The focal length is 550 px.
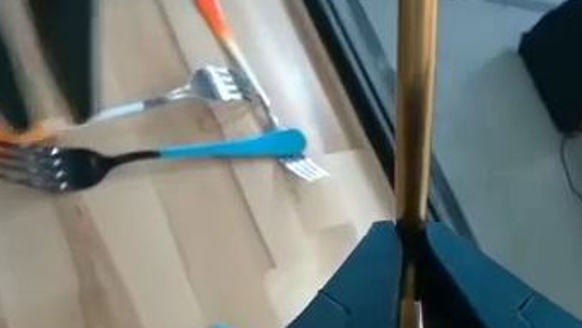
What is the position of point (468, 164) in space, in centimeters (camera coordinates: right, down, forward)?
(63.8, 0.3, 193.3)

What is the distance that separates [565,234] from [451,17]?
1033 millimetres

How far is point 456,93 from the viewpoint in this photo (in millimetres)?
2110

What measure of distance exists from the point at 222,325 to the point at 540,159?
84.36 inches

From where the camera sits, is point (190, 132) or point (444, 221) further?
point (444, 221)

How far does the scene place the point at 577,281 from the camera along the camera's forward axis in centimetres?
192.6

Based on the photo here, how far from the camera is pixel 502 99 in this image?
225.1 centimetres

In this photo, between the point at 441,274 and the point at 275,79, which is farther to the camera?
the point at 275,79

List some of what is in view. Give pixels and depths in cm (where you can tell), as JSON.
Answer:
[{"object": "long handle", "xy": [420, 178], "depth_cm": 9.6}, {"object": "gold fork", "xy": [420, 24]}]

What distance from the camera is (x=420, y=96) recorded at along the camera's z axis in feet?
0.30

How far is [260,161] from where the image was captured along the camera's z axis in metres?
0.39

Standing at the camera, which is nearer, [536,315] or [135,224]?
[536,315]

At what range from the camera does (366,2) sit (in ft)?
6.86

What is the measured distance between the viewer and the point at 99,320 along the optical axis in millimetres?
294

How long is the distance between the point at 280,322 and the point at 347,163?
140 millimetres

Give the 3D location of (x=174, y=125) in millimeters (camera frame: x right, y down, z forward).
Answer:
(-72, -25, 370)

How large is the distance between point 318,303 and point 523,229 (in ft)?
6.64

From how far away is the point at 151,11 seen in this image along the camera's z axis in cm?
40.5
